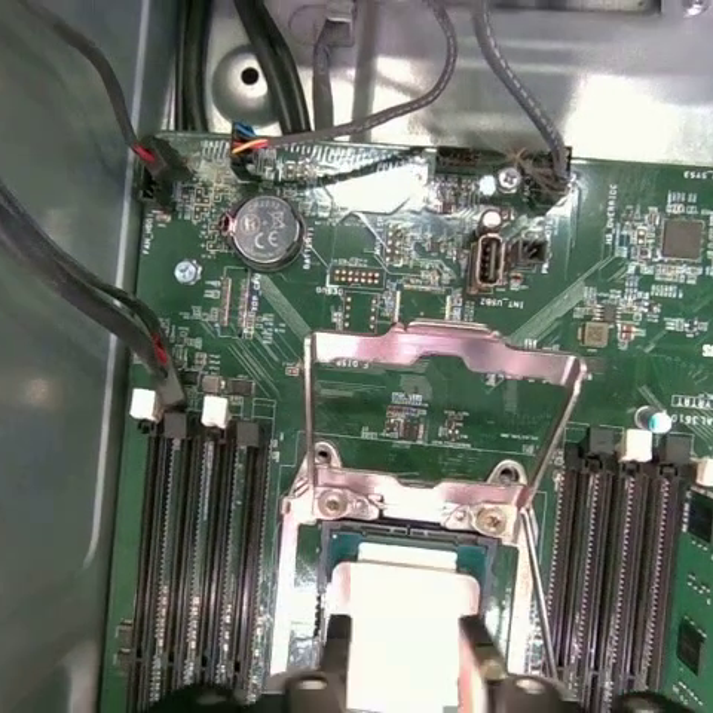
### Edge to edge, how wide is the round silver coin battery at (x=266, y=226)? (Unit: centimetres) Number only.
2.1

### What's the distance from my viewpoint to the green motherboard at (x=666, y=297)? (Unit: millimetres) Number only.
175

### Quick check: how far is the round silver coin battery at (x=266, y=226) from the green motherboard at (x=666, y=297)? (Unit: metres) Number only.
0.121

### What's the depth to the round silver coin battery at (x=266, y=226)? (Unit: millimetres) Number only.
170

